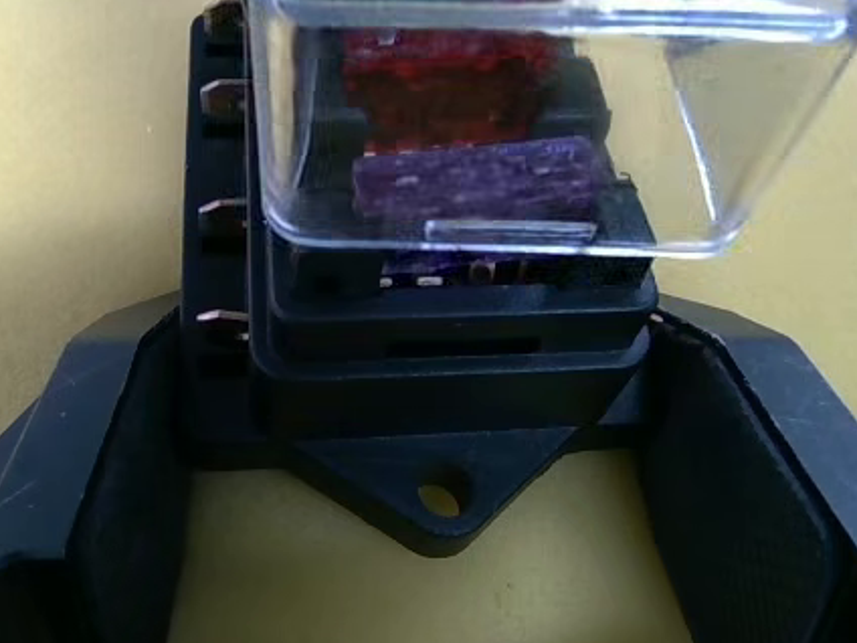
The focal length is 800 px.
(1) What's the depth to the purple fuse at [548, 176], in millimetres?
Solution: It's roughly 64 millimetres from the lens.
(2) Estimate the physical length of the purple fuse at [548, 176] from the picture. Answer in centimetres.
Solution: close to 2.0 centimetres
